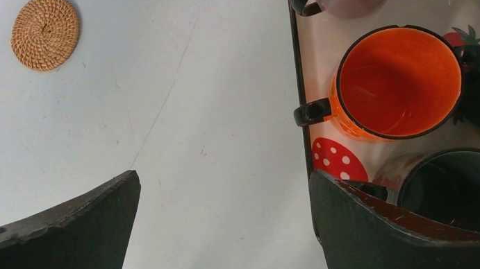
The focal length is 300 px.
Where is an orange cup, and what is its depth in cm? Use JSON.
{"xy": [394, 89], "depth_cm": 29.5}
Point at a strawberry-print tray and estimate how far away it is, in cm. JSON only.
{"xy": [470, 16], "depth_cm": 29.3}
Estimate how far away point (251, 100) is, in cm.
33.0
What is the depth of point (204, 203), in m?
0.333
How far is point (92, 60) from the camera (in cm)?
37.0
